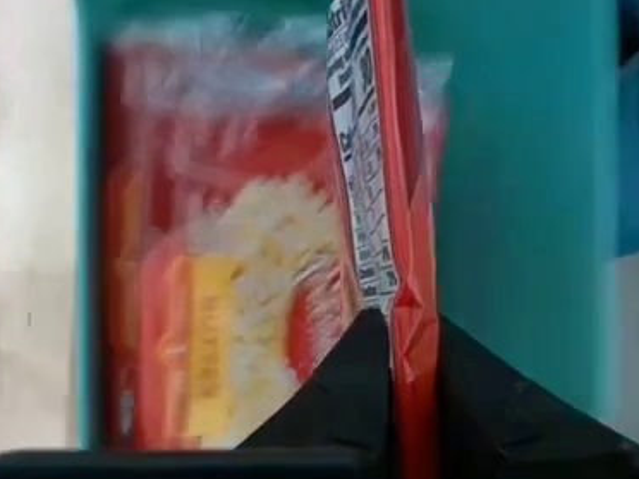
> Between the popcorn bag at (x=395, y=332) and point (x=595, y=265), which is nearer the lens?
The popcorn bag at (x=395, y=332)
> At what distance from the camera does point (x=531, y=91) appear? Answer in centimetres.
Approximately 22.5 cm
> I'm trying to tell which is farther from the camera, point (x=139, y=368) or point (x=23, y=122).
Point (x=23, y=122)
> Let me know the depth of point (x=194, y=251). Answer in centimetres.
Approximately 19.4 cm
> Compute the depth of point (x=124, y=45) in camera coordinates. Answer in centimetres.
Approximately 19.9 cm
